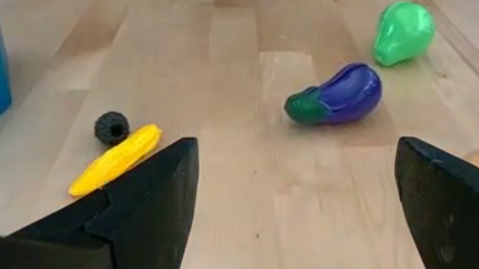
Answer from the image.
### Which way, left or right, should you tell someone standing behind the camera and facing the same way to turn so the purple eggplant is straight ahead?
Right

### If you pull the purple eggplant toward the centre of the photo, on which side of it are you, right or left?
Left

